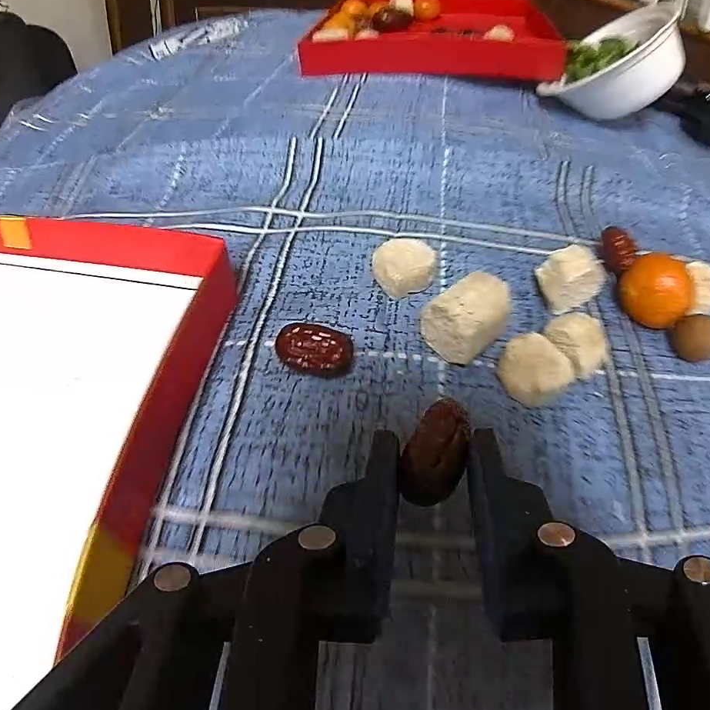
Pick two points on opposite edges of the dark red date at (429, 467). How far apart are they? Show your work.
Actual size ~ 3.0 cm
Edge pixels: (412, 503), (460, 406)
Apparent size = sqrt((460 - 412)**2 + (503 - 406)**2) = 108 px
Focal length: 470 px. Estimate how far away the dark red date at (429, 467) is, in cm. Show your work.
Distance from the camera = focal length * actual size / apparent size = 470 * 3.0 / 108 = 13.1 cm
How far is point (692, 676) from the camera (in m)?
0.05
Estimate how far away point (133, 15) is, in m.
0.93
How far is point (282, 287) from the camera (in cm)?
20.0
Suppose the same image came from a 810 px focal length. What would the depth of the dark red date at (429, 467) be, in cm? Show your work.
Distance from the camera = focal length * actual size / apparent size = 810 * 3.0 / 108 = 22.5 cm
